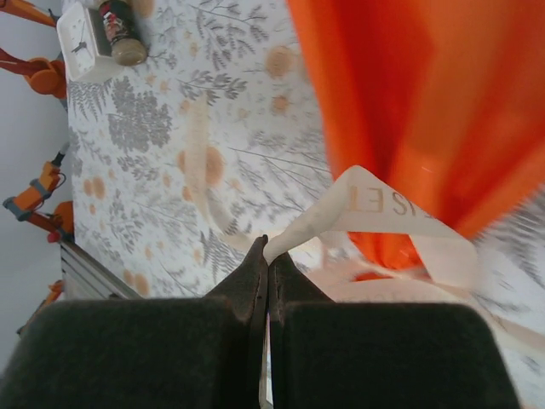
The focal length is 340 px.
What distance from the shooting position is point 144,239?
50.7 cm

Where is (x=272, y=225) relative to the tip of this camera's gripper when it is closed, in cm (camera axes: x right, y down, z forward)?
(0.0, 0.4, 20.0)

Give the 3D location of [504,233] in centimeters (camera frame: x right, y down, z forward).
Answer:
(15.7, 2.1, 22.6)

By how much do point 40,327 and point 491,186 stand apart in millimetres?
200

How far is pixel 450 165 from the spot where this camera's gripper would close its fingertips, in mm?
101

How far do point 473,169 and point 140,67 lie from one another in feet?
1.361

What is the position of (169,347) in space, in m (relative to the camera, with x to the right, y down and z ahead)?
(-0.010, 0.014, 0.032)

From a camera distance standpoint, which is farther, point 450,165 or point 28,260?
point 28,260

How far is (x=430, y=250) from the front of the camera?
20.9cm

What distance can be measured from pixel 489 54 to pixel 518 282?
164 mm

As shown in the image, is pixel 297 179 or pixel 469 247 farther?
pixel 297 179

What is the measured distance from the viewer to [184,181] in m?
0.423

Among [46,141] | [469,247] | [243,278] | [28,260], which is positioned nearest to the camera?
[243,278]

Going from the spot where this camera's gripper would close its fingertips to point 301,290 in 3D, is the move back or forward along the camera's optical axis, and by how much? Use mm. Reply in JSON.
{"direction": "back", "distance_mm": 60}

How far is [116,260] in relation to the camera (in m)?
0.575

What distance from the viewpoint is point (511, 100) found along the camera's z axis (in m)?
0.155

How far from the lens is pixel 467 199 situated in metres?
0.185

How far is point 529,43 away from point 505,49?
0.011 m

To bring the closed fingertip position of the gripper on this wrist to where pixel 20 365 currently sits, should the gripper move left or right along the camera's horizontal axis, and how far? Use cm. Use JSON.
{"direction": "left", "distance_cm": 2.2}

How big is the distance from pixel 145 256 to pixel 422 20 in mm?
480

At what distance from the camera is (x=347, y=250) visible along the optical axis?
282 mm

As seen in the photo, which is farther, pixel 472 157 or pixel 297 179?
pixel 297 179

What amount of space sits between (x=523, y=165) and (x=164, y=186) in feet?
1.292

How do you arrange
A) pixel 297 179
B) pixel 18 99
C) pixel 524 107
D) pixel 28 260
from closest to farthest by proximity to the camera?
pixel 524 107 < pixel 297 179 < pixel 18 99 < pixel 28 260

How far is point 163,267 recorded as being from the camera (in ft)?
1.600

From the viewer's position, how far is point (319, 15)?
17.9 cm

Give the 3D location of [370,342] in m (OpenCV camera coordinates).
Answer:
(0.009, 0.013, 0.032)
